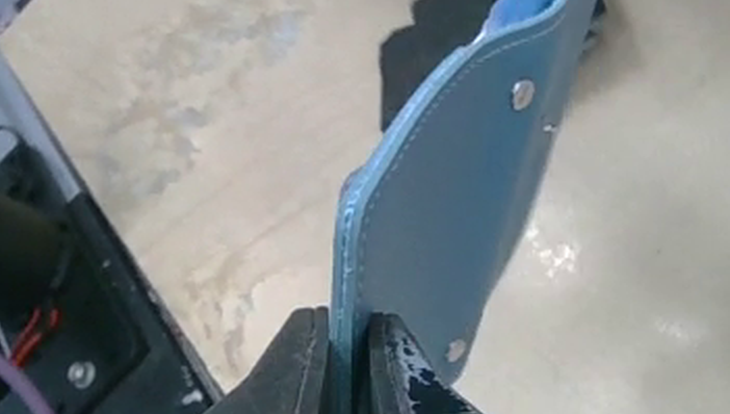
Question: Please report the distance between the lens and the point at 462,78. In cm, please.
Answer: 15.4 centimeters

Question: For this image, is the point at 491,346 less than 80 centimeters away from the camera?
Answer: yes

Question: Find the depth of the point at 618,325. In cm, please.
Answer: 36.2 centimeters

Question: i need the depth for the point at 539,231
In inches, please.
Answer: 15.5 inches

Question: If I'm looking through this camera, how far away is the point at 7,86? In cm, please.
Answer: 63.2 centimeters

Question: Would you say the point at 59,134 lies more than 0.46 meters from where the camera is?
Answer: yes

